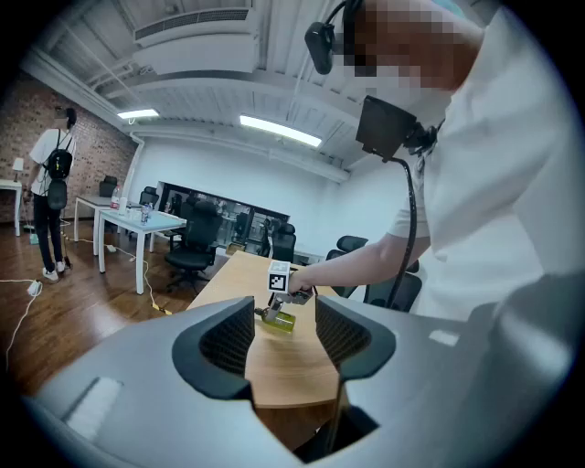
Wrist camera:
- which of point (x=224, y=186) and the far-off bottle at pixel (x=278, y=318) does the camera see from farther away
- Point (x=224, y=186)
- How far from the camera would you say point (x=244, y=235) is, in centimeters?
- Roughly 271.0 cm
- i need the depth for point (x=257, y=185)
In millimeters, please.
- Roughly 2506 mm
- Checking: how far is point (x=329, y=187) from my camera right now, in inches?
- Roughly 100.7 in
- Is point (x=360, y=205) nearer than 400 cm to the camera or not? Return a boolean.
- True
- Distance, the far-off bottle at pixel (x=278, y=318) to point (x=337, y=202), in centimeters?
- Roughly 226.4 cm
